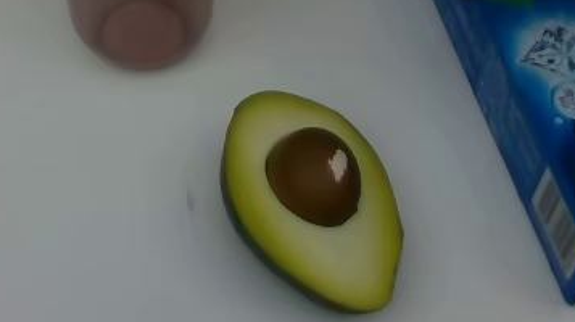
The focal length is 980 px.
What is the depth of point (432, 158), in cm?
42.2
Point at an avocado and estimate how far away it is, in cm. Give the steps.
Location: (314, 202)
Opposite edges: (232, 116), (393, 278)
Size in pixels = sqrt((393 - 232)^2 + (278 - 116)^2) = 228 px
Real size: about 8.6 cm
Distance from the camera = focal length * real size / size in pixels = 980 * 8.6 / 228 = 37.0 cm
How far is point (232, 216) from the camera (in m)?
0.372
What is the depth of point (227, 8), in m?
0.471
